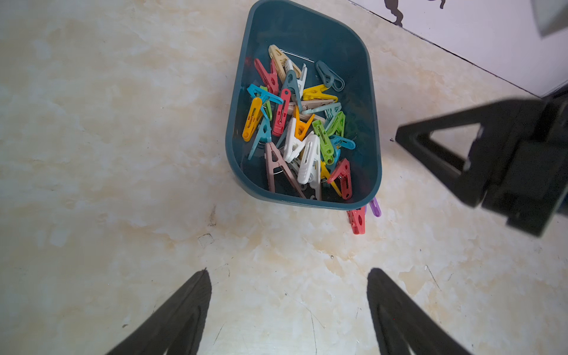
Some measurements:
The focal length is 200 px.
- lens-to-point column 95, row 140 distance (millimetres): 198
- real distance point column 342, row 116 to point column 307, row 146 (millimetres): 88
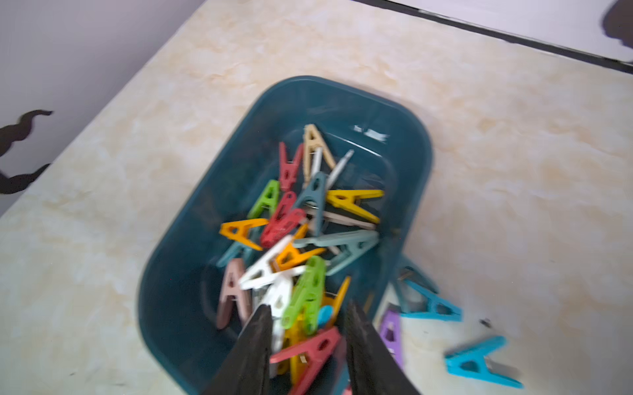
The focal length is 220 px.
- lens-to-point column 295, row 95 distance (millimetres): 224
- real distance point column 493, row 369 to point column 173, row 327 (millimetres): 252
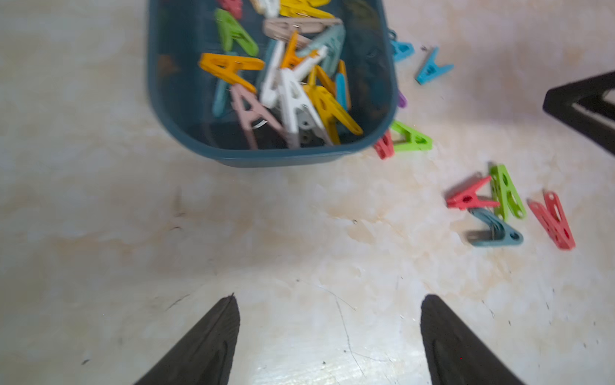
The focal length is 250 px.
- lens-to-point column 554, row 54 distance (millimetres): 308
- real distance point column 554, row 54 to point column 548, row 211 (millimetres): 218
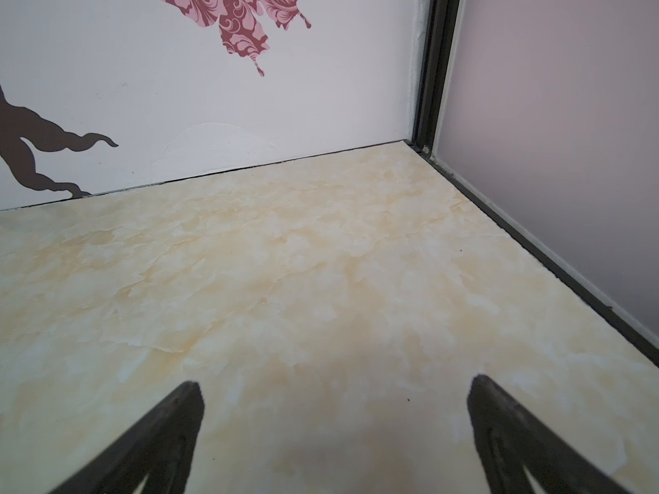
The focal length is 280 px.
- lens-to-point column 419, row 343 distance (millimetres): 214
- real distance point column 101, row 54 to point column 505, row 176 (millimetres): 545
